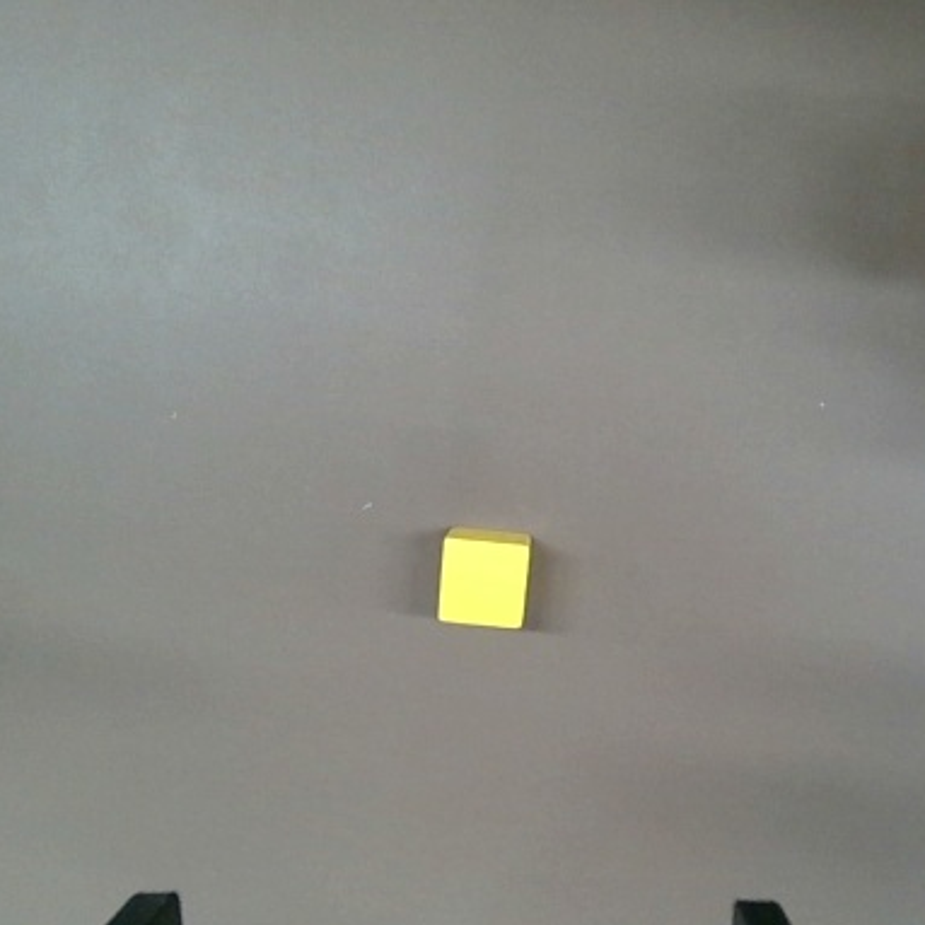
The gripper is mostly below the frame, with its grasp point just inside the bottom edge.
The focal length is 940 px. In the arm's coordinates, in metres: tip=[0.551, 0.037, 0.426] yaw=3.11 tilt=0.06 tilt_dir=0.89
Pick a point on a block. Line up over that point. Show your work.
Block: at (484, 580)
Going straight down, the gripper lands at: (527, 576)
Gap right in the picture ≈ -0.025 m
Gap up in the picture ≈ -0.002 m
Picture right, in the arm's axes = (cos(yaw), sin(yaw)) = (cos(3.11), sin(3.11)) = (-1.000, 0.032)
Picture up, in the arm's axes = (-sin(yaw), cos(yaw)) = (-0.032, -1.000)
Move = gap right × picture right + gap up × picture up = -0.025 × (-1.000, 0.032) + (-0.002) × (-0.032, -1.000) = (0.025, 0.001) m
Goal = tip + move = (0.551, 0.037) + (0.025, 0.001) = (0.576, 0.038) m
Length of the move = √(0.025² + 0.001²) = 0.025 m
Lined up before moving (within 0.02 m)? 0.025 ≥ 0.02, so no
